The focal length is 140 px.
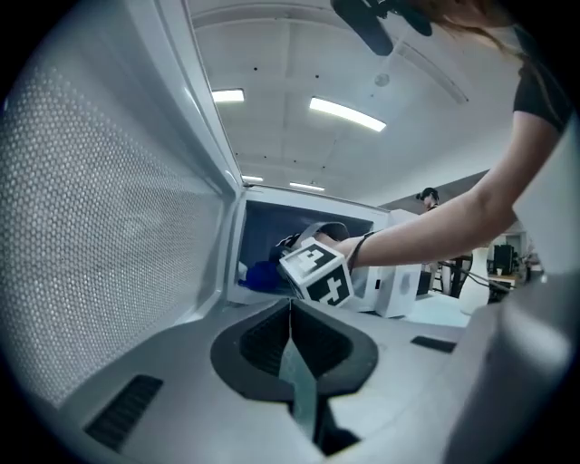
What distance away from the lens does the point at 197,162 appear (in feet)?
0.325

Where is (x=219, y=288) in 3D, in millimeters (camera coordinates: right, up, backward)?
(-117, -94, -203)

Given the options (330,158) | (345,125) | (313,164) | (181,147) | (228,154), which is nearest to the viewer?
(181,147)

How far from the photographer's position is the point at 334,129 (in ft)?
9.708

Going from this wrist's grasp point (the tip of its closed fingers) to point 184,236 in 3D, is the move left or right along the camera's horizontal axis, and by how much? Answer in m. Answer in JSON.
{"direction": "left", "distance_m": 0.108}

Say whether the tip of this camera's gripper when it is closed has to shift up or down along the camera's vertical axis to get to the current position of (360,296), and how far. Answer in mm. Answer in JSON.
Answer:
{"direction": "down", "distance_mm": 98}

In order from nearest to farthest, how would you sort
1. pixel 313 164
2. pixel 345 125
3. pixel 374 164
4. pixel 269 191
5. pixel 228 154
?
pixel 228 154 < pixel 269 191 < pixel 345 125 < pixel 374 164 < pixel 313 164

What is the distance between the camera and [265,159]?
188.90 inches

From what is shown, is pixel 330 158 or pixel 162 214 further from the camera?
pixel 330 158

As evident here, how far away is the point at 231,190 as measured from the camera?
0.627 ft

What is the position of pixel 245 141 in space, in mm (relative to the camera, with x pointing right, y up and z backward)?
(-1482, 2975, -3907)

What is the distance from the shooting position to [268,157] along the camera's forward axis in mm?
4687

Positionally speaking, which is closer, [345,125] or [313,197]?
[313,197]

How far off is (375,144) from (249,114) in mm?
3380

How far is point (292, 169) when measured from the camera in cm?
528.0

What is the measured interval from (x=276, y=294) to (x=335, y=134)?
4.174 metres

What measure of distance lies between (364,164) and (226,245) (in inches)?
196.37

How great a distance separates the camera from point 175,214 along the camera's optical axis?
0.093 m

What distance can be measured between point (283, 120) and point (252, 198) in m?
3.893

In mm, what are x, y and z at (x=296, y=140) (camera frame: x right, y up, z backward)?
(193, 2746, -3622)

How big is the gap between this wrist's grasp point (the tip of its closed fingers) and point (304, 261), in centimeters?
6.1

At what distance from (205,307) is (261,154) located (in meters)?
5.370

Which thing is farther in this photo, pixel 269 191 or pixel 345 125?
pixel 345 125

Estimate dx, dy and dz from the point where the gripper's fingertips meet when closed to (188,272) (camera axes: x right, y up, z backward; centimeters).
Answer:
(-11.5, 1.1, -1.3)

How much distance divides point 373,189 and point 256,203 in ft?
14.974

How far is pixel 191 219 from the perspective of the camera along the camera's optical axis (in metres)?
0.120

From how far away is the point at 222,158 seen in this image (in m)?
0.129
